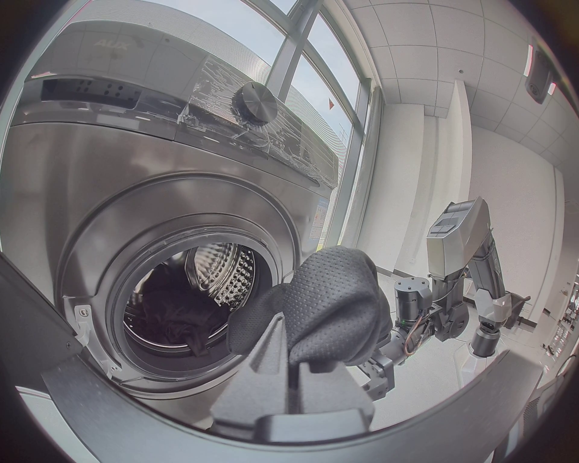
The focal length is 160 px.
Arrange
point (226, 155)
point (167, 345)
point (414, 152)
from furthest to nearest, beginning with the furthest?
point (414, 152)
point (167, 345)
point (226, 155)

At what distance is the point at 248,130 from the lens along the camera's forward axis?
169 millimetres

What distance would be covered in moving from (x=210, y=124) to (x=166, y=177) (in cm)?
7.3

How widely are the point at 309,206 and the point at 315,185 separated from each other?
0.154ft

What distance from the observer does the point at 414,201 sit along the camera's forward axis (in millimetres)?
1909

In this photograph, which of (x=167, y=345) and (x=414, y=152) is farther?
(x=414, y=152)

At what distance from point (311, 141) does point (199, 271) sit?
52.0cm

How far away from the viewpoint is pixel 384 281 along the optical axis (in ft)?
6.34

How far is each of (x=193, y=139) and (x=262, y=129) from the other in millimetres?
92

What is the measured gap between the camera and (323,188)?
1.192ft

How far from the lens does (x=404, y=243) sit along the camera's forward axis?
2.06m

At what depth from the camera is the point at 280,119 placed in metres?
0.21

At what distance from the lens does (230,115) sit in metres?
0.14

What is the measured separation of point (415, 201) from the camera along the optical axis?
190.2 centimetres

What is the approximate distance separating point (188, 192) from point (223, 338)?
1.188 feet

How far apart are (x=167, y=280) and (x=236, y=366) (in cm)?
32.5

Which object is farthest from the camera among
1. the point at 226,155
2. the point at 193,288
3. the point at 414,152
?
the point at 414,152

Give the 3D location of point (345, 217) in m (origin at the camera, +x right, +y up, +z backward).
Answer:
(0.782, 0.193, -2.116)

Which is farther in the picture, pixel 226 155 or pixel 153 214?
pixel 226 155

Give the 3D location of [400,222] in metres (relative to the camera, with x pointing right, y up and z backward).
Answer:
(1.621, 0.131, -2.006)

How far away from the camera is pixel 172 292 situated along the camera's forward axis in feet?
1.27

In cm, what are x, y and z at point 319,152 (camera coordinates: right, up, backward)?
(6.4, 16.7, -31.0)

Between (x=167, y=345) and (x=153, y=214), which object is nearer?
(x=153, y=214)
